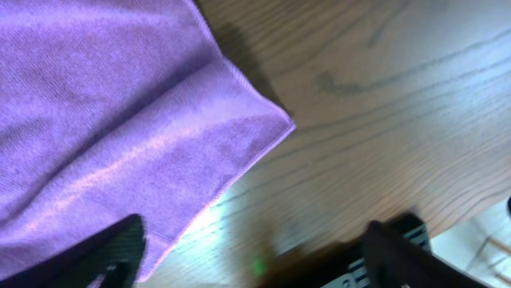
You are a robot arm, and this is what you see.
Along the gripper's pointing direction, the purple cloth located at (139, 123) lies ahead of the fingertips by 11.8 centimetres.
The alignment correction needed for the purple cloth located at (139, 123) in the gripper frame is 9.0 centimetres to the left and 0.1 centimetres up.
